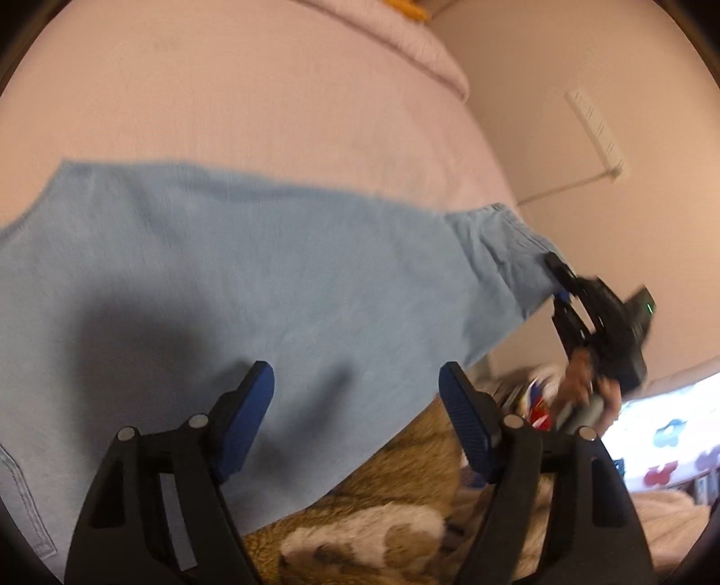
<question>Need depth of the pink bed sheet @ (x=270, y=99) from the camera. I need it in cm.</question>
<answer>18.8</answer>
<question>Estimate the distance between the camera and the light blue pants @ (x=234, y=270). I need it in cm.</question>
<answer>13.2</answer>
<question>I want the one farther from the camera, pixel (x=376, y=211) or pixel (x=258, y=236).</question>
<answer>pixel (x=376, y=211)</answer>
